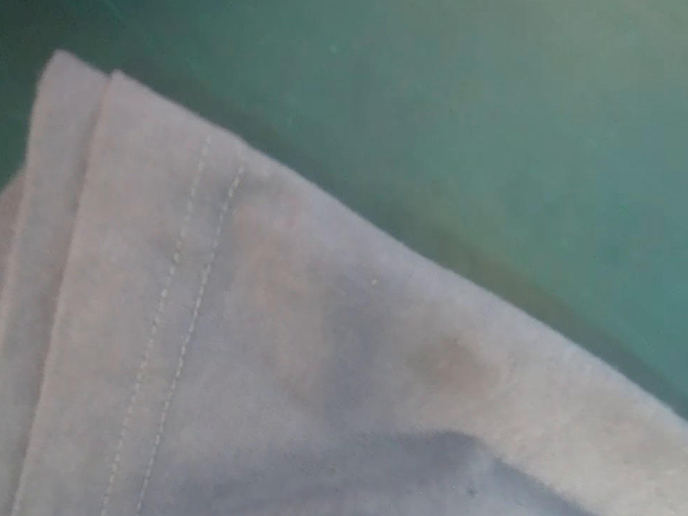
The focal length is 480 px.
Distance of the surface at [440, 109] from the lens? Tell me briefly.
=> Somewhere near 4.6 inches.
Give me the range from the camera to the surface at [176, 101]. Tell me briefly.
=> 3.8 inches.
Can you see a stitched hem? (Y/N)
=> Y
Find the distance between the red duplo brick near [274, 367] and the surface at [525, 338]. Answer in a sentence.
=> There isn't a red duplo brick in this view.
